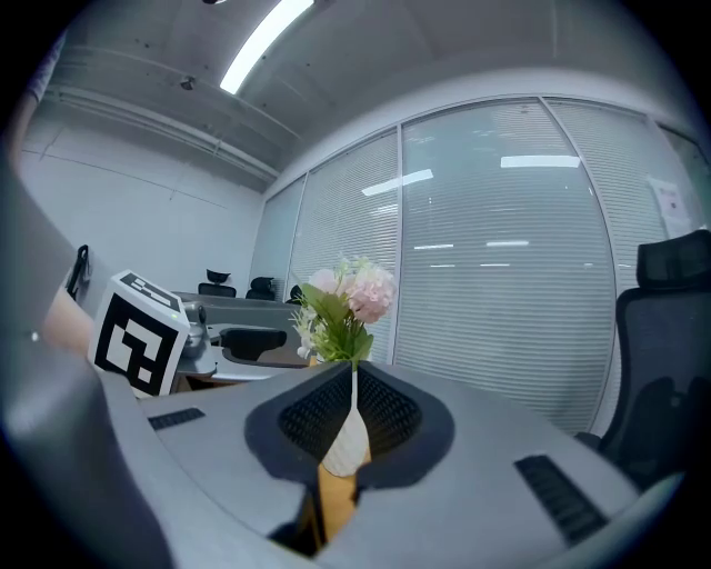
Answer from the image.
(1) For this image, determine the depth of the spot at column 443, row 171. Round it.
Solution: about 78cm
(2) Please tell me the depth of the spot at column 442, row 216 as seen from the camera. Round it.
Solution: about 77cm
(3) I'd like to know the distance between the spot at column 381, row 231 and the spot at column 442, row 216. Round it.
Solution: about 36cm
